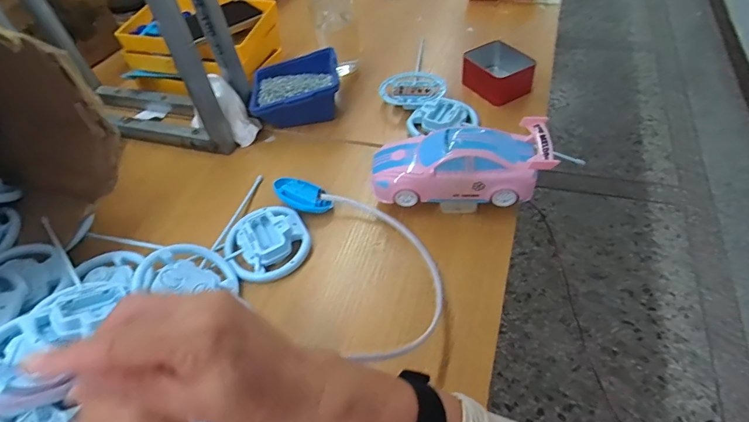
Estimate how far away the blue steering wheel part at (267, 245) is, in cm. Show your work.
Opposite edges: (224, 244), (312, 244)
True span ≈ 10.7 cm
Span in the image = 312 - 224 = 88 px
Focal length ≈ 430 px
Depth = focal length · true span / span in the image = 430 · 10.7 / 88 = 52.3 cm
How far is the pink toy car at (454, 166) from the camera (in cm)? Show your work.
Opposite edges: (371, 186), (558, 160)
True span ≈ 22.8 cm
Span in the image = √((558 - 371)² + (186 - 160)²) = 189 px
Depth = focal length · true span / span in the image = 430 · 22.8 / 189 = 51.9 cm
